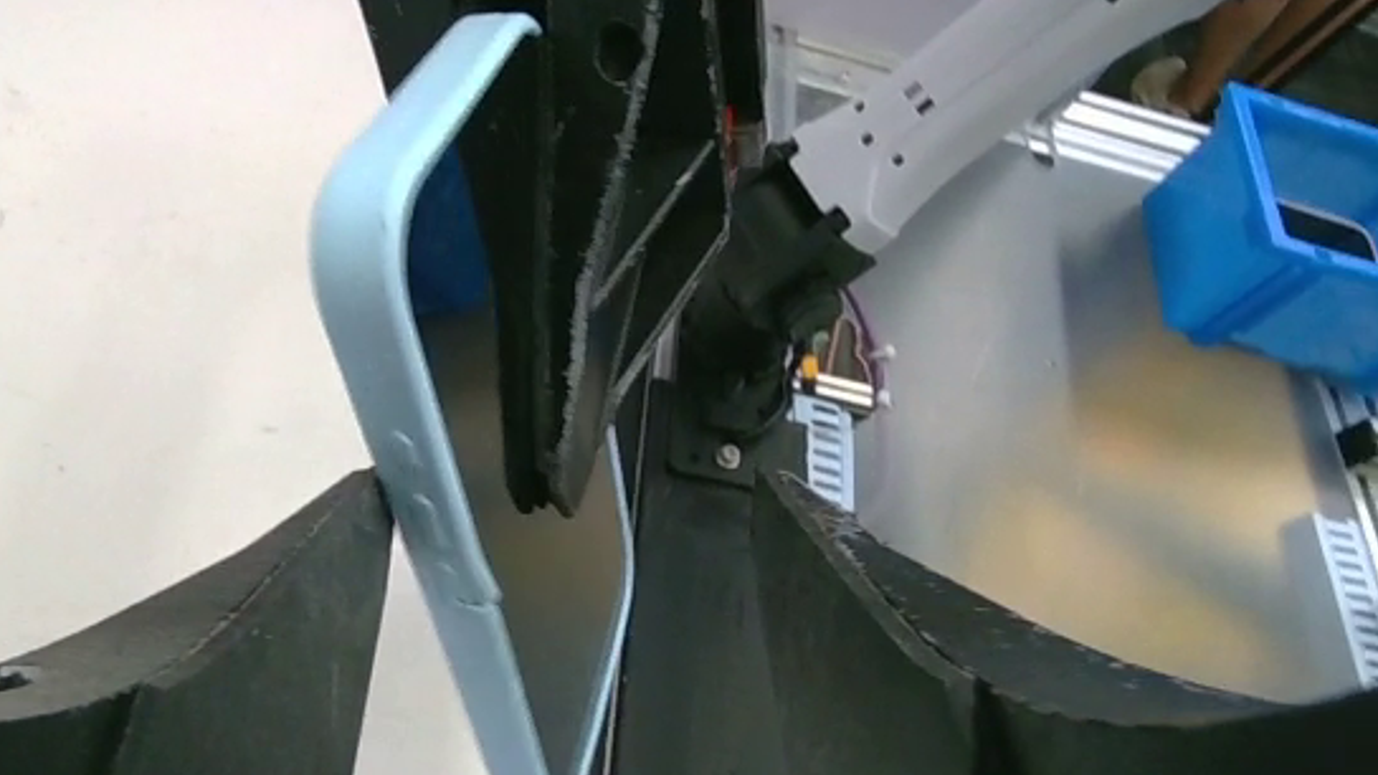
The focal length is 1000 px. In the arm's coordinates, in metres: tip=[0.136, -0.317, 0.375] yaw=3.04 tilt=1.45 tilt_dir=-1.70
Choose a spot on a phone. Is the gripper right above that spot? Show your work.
Phone: at (528, 591)
Spot straight below the gripper: (535, 561)
Offset right in the picture ≈ -0.001 m
Offset up in the picture ≈ -0.005 m
Picture right, in the arm's axes = (cos(yaw), sin(yaw)) = (cos(3.04), sin(3.04)) = (-0.995, 0.101)
Picture up, in the arm's axes = (-sin(yaw), cos(yaw)) = (-0.101, -0.995)
Move = offset right × picture right + offset up × picture up = -0.001 × (-0.995, 0.101) + (-0.005) × (-0.101, -0.995) = (0.002, 0.005) m
Goal = tip + move = (0.136, -0.317) + (0.002, 0.005) = (0.138, -0.312) m
Length of the move = √(0.002² + 0.005²) = 0.005 m
Lined up (within 0.02 m)? 0.005 < 0.02, so yes
